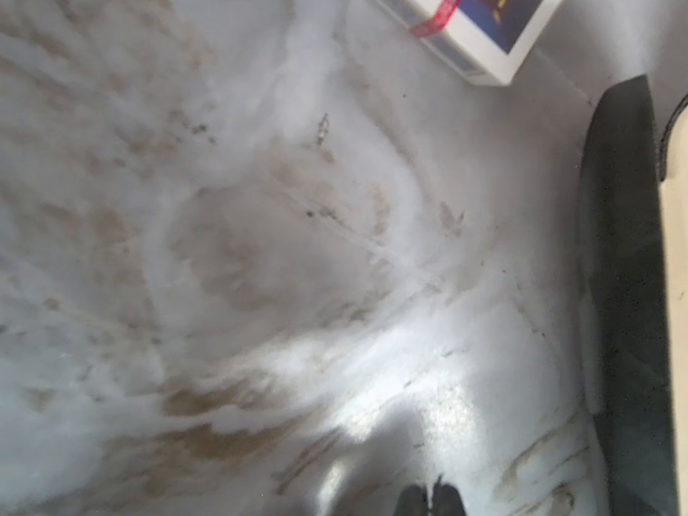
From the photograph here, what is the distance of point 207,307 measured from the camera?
10.9cm

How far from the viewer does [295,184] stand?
10.3 centimetres

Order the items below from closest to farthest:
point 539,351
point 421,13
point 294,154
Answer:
point 421,13
point 294,154
point 539,351

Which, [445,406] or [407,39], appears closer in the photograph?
[407,39]

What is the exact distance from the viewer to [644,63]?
0.346 ft

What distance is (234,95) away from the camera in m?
0.097

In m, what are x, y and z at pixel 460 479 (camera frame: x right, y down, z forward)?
(0.032, 0.055, 0.132)

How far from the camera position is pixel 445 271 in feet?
0.374

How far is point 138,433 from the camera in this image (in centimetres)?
11.5

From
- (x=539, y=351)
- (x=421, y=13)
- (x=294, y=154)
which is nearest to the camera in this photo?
(x=421, y=13)

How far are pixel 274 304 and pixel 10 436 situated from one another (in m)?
0.053

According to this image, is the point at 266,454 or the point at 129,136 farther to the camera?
the point at 266,454

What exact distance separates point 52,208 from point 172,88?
0.029m

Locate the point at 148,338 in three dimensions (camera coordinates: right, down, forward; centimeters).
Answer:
(-3.7, 1.4, 10.9)

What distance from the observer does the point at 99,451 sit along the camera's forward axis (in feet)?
0.376

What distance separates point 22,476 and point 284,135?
0.081m

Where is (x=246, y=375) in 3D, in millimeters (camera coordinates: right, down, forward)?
(-19, 23, 114)

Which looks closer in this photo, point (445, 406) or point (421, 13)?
point (421, 13)

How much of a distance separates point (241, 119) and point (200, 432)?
63mm

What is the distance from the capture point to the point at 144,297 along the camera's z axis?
106 millimetres

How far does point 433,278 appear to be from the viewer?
0.114 meters

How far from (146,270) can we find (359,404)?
0.054 m
